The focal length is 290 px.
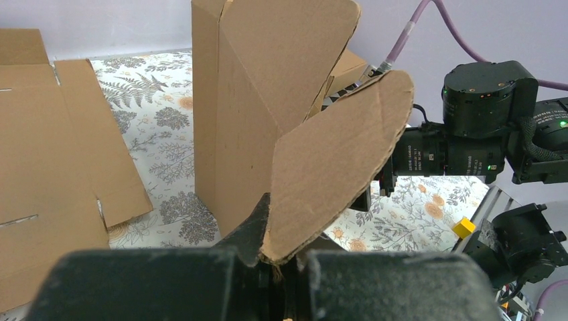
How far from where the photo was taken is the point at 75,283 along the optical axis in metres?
0.031

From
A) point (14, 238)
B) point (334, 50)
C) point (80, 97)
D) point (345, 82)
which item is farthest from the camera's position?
point (345, 82)

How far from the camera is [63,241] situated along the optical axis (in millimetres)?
329

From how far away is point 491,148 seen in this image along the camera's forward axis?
290 millimetres

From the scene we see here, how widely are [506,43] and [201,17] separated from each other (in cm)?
66.0

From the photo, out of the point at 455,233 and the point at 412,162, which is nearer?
the point at 412,162

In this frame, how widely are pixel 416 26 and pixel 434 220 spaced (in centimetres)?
47.9

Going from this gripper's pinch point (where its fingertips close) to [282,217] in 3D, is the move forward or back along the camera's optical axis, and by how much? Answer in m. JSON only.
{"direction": "back", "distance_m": 0.066}

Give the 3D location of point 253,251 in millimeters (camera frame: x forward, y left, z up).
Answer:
(74, 8, -23)

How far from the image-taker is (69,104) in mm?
463

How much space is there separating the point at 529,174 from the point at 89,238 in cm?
48.2

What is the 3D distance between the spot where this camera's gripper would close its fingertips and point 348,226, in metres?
0.358

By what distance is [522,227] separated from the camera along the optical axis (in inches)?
15.62

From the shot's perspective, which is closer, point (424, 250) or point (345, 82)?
point (424, 250)

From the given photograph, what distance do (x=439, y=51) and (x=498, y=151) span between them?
1.669 ft

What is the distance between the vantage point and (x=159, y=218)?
38.6 centimetres

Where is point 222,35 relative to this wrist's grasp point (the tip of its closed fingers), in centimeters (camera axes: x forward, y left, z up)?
(7.7, 4.8, 12.0)

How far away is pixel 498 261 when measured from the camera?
1.424 ft

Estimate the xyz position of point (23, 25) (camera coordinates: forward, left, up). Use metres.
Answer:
(0.480, 0.440, 0.232)

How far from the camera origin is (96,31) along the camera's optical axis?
0.559m

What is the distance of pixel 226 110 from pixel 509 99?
0.830ft

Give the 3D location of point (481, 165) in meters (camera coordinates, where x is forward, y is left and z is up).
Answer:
(0.300, -0.207, -0.002)

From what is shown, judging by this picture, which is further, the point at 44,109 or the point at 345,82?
the point at 345,82

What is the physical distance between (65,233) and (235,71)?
11.61 inches

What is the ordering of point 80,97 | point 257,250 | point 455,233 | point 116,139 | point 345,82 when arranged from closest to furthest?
1. point 257,250
2. point 116,139
3. point 80,97
4. point 455,233
5. point 345,82

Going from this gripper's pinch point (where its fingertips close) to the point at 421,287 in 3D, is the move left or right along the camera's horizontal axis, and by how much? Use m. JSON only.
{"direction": "right", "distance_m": 0.017}

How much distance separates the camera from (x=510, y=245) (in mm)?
399
